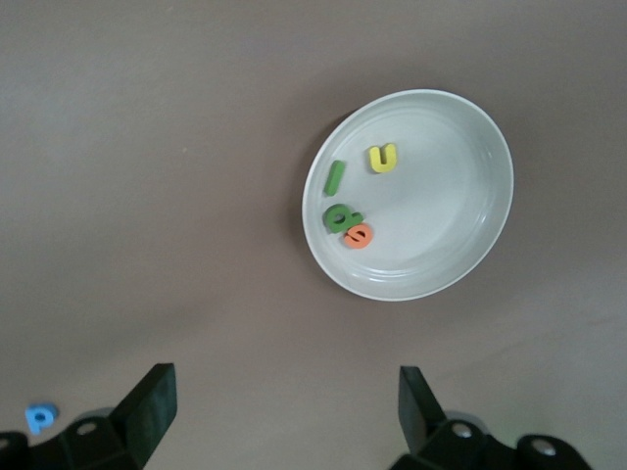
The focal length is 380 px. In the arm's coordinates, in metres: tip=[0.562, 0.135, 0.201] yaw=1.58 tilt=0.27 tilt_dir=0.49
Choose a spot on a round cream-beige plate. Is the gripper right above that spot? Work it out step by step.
Round cream-beige plate: at (469, 246)
Spot straight below the gripper: (273, 224)
Error right in the image ≈ 0.195 m
Error up in the image ≈ -0.031 m
Image right, in the arm's axes = (cos(yaw), sin(yaw)) = (cos(1.58), sin(1.58)) = (-0.009, 1.000)
Image up, in the arm's axes = (-sin(yaw), cos(yaw)) = (-1.000, -0.009)
Move = error right * image right + error up * image up = 0.195 * (-0.009, 1.000) + (-0.031) * (-1.000, -0.009) = (0.029, 0.195) m
Goal = tip + move = (0.562, 0.135) + (0.029, 0.195) = (0.591, 0.330) m
Distance to move = sqrt(0.029^2 + 0.195^2) = 0.197 m
Lined up (within 0.02 m)? 0.197 >= 0.02, so no
